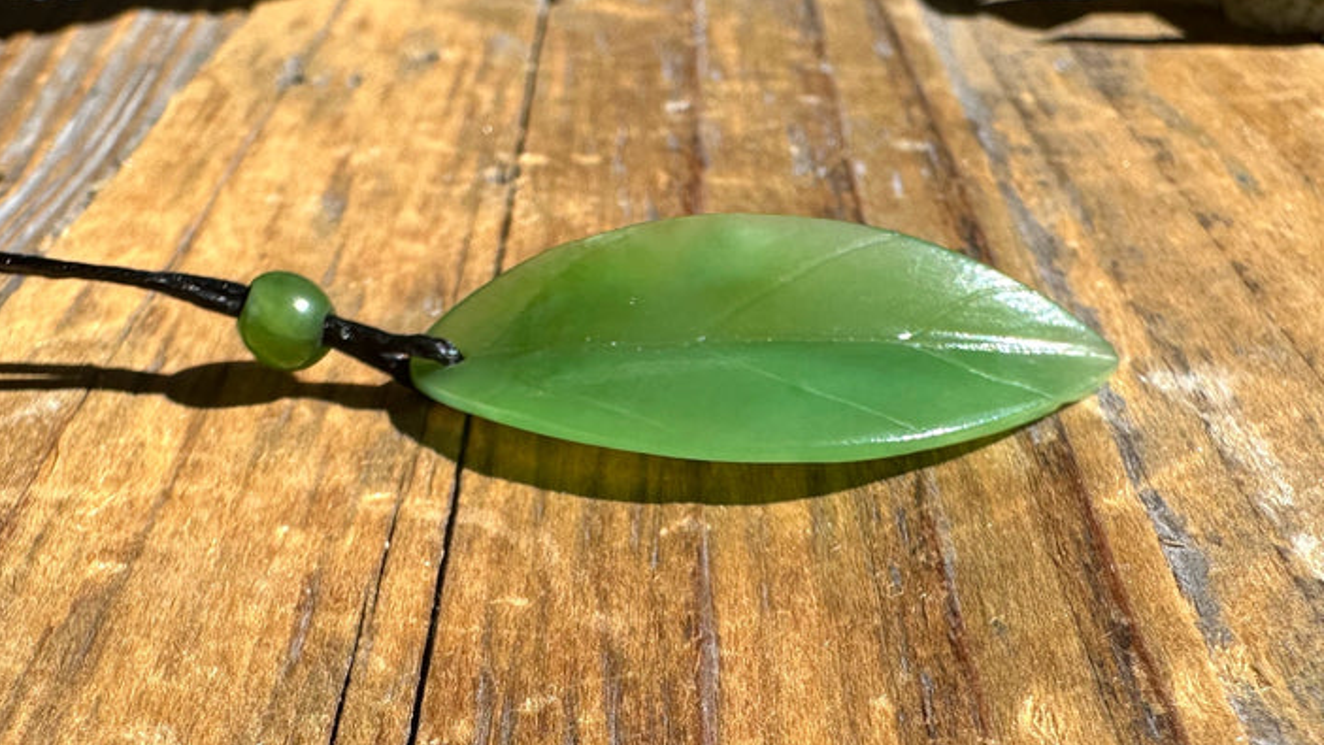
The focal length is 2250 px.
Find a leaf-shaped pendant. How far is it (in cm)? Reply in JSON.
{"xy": [762, 346], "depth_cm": 13.7}
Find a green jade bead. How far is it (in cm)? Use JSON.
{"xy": [283, 321], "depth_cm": 13.7}
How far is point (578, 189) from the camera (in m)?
0.167
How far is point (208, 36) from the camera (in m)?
0.196
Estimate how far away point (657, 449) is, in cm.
13.1
